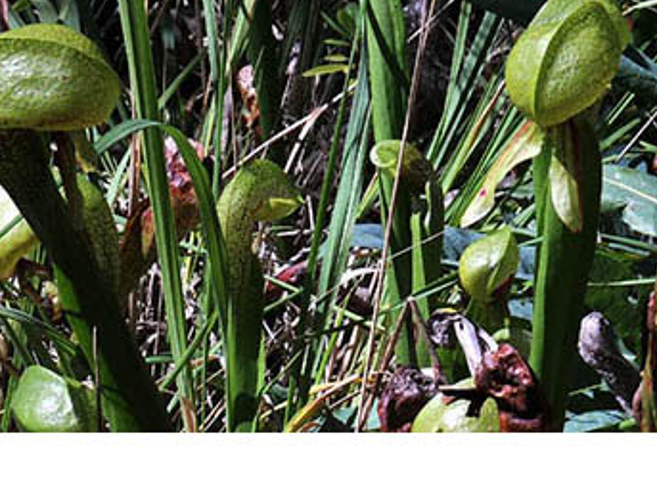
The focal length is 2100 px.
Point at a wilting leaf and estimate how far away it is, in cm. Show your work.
Location: (500, 169)
Edge pixels: (464, 224), (535, 123)
Size in the image = sqrt((535 - 464)^2 + (224 - 123)^2) = 123 px
Real size ≈ 6.0 cm
Depth = focal length * real size / size in the image = 2100 * 6.0 / 123 = 102.4 cm
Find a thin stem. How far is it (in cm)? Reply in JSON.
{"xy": [138, 54], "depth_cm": 111.4}
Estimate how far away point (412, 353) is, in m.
1.172
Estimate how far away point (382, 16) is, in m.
1.177
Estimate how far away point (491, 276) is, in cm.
110.4
